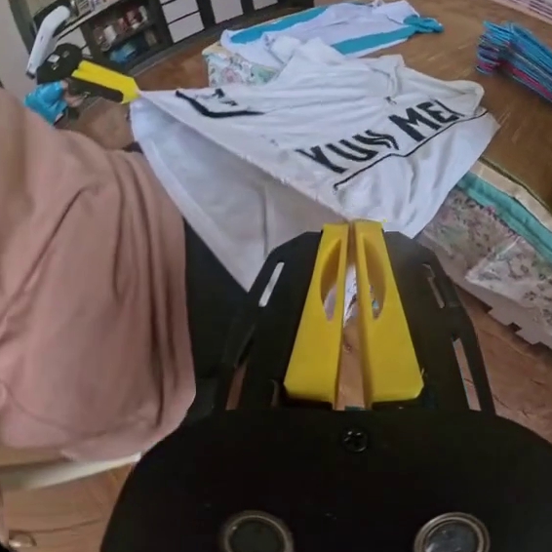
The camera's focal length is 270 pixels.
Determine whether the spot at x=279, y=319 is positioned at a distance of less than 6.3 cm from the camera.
No.
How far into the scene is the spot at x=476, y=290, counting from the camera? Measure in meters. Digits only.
0.887
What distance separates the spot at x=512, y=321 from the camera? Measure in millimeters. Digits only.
836
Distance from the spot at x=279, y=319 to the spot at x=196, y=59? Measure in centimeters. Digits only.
388.5
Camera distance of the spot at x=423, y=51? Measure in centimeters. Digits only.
70.8
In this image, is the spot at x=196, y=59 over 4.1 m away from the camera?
No.
